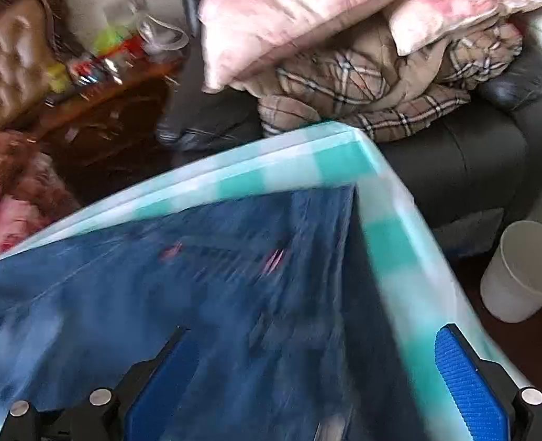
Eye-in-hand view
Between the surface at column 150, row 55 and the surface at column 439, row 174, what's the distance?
98.7 centimeters.
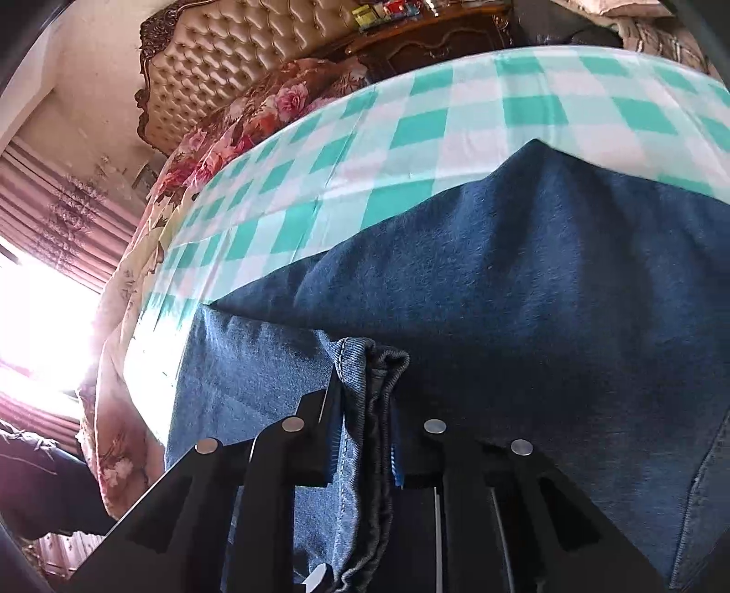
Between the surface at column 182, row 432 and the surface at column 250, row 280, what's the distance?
17.6 centimeters.
